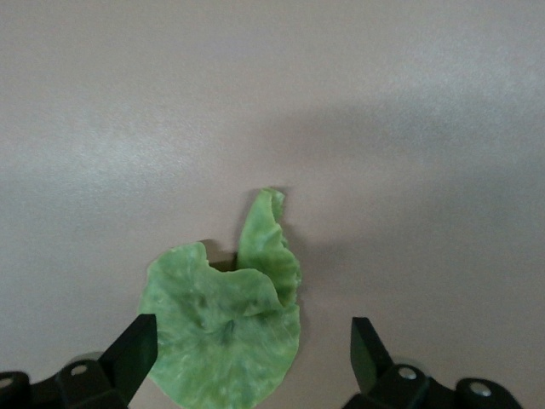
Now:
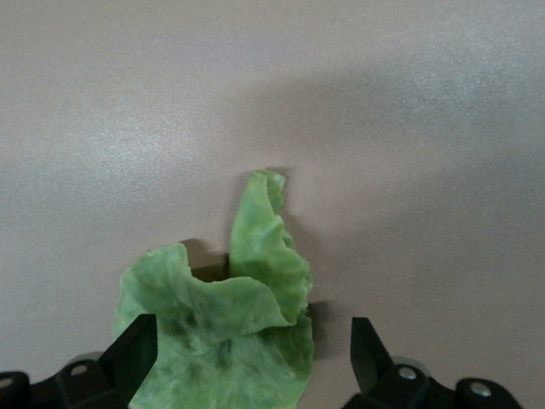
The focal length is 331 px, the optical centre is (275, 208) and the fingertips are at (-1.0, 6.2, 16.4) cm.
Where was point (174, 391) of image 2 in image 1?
[184, 364]
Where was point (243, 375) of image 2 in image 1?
[242, 351]
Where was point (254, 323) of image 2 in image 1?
[256, 307]
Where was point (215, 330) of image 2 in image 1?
[223, 311]
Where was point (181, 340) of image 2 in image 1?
[194, 320]
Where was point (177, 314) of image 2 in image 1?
[192, 299]
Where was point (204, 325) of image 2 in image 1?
[215, 308]
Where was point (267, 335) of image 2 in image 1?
[264, 318]
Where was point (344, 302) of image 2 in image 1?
[326, 293]
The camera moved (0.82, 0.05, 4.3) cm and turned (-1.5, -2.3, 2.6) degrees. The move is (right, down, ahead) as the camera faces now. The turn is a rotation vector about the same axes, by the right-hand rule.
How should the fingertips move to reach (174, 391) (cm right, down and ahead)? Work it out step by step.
In image 1: (184, 364)
Lens distortion: small
Corrected for the turn = (184, 364) rotated by (1.5, 2.3, -2.6) degrees = (206, 356)
Disparity in y = 356 - 391 = -35 px
Pixels from centre = 356 - 208 = 148 px
Depth = (focal length * move down - pixels from centre * move ahead) / disparity = (331 * 0.05 - 148 * 4.3) / (-35) = (16.55 - 636.4) / (-35) = -619.85 / (-35) = 17.7 cm
Right of the camera: about -5.5 cm
Down from the camera: about 9.9 cm
Offset = (right, down, depth) - fingertips = (-5.5, 9.9, 17.7) - (-1.0, 6.2, 16.4) = (-4.5, 3.7, 1.3) cm
Would the fingertips close on that exact spot? no
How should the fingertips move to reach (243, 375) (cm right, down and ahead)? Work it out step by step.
In image 1: (242, 351)
Lens distortion: small
Corrected for the turn = (242, 351) rotated by (1.5, 2.3, -2.6) degrees = (262, 341)
Disparity in y = 341 - 375 = -34 px
Pixels from centre = 341 - 208 = 133 px
Depth = (focal length * move down - pixels from centre * move ahead) / disparity = (331 * 0.05 - 133 * 4.3) / (-34) = (16.55 - 571.9) / (-34) = -555.35 / (-34) = 16.3 cm
Right of the camera = (x - centre x) * depth / focal length = (243 - 275) * 16.3 / 331 = -1.6 cm
Down from the camera = (y - centre y) * depth / focal length = (375 - 208) * 16.3 / 331 = 8.2 cm
Offset = (right, down, depth) - fingertips = (-1.6, 8.2, 16.3) - (-1.0, 6.2, 16.4) = (-0.6, 2.0, -0.1) cm
Would the fingertips close on that exact spot? no
